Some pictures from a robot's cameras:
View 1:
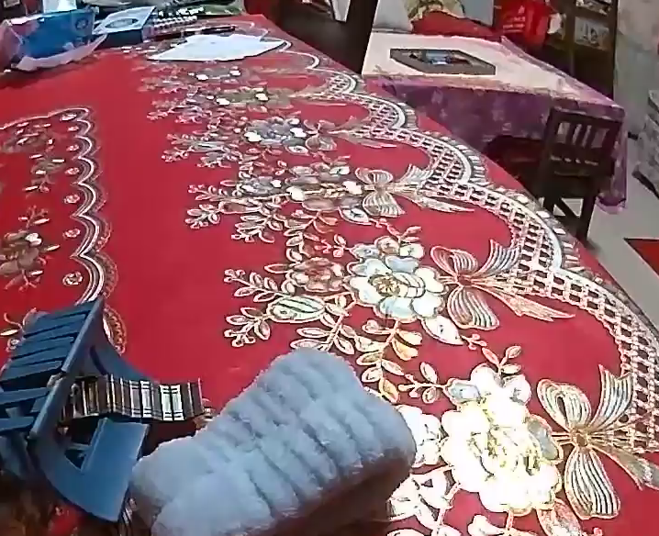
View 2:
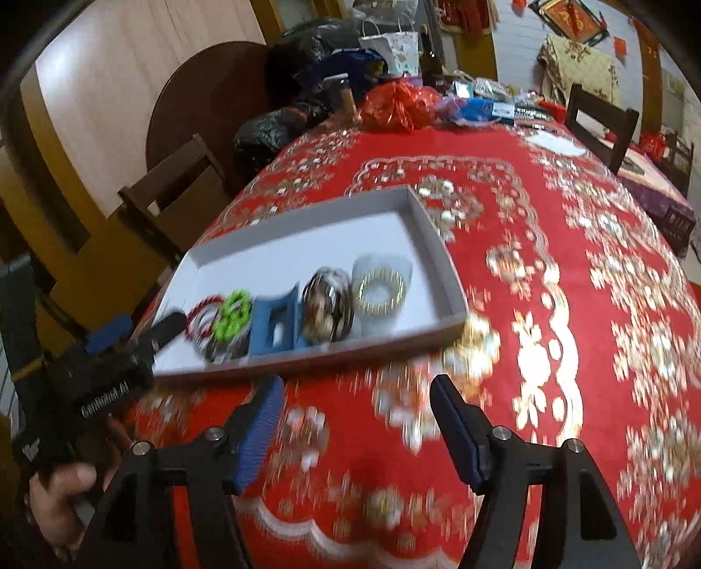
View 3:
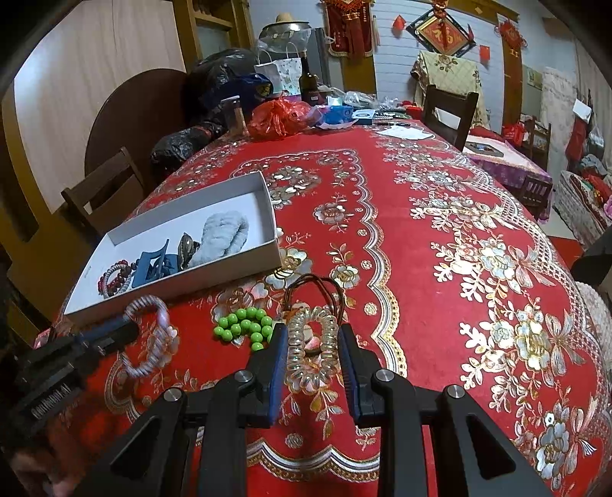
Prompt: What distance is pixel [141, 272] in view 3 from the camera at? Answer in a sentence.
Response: Pixel [141, 272] in view 3 appears at a camera distance of 9.0 inches.

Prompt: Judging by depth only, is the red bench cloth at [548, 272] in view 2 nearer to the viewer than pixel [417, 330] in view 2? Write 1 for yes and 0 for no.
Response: 0

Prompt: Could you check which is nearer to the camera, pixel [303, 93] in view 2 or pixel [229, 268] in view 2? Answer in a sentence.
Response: Measured from the camera, the closer of pixel [303, 93] in view 2 and pixel [229, 268] in view 2 is pixel [229, 268] in view 2.

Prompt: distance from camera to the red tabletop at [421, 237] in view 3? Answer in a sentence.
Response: The depth of the red tabletop at [421, 237] in view 3 is 9.7 inches.

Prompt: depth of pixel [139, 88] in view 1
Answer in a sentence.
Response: By my estimate, pixel [139, 88] in view 1 is 22.4 inches from the camera.

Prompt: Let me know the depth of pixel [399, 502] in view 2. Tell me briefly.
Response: The camera depth at pixel [399, 502] in view 2 is 5.8 inches.

